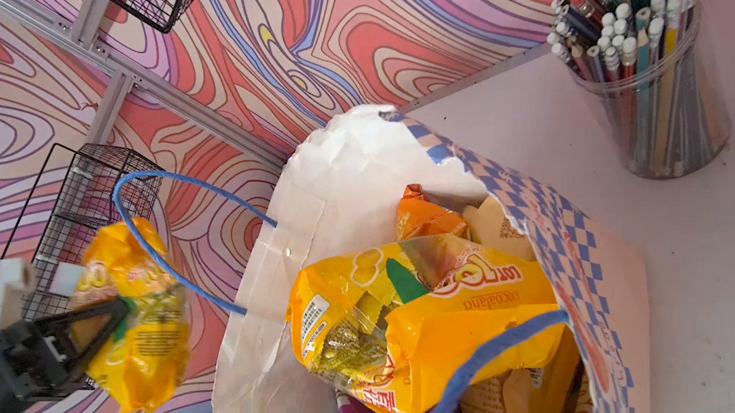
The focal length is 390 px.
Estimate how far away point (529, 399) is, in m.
0.307
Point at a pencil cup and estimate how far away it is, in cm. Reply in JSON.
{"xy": [665, 114], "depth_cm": 30.6}
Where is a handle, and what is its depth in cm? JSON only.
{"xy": [238, 310], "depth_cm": 36.4}
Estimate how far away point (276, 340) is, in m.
0.378
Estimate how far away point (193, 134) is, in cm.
89.6
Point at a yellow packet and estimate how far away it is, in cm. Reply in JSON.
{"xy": [137, 368], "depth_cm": 40.7}
